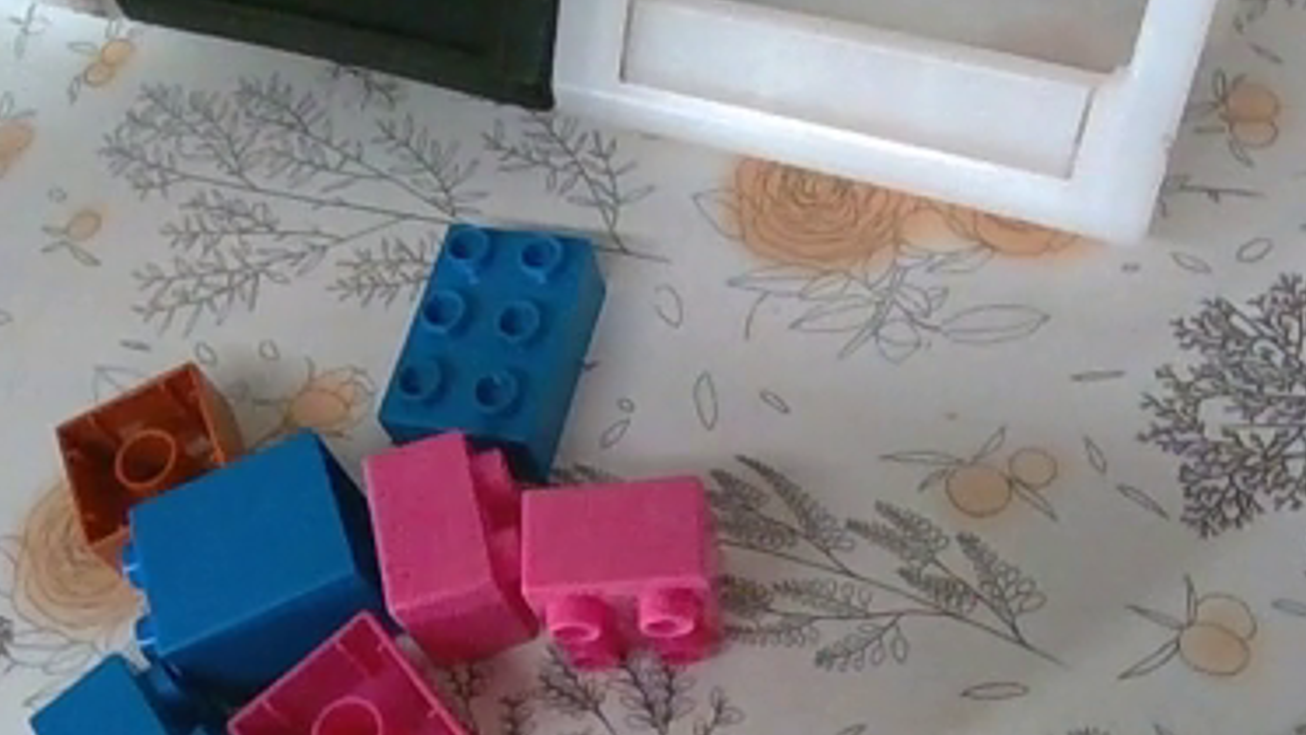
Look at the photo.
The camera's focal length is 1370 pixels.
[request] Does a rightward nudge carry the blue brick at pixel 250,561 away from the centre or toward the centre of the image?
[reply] toward the centre
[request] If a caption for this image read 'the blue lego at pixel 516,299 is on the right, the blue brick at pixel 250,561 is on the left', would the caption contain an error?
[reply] no
